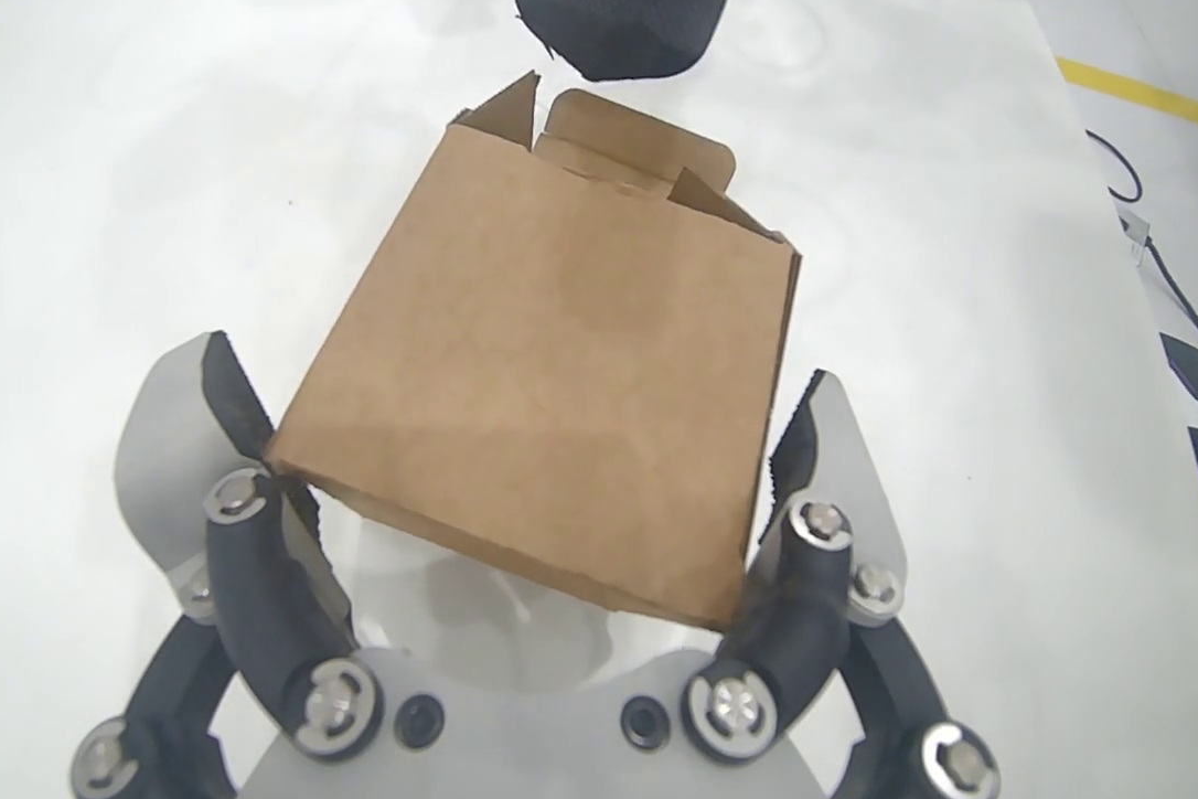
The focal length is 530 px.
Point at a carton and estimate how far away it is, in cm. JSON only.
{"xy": [544, 379], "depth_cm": 9.7}
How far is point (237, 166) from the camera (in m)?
0.202
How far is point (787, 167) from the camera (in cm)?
23.5
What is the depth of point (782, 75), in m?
0.260
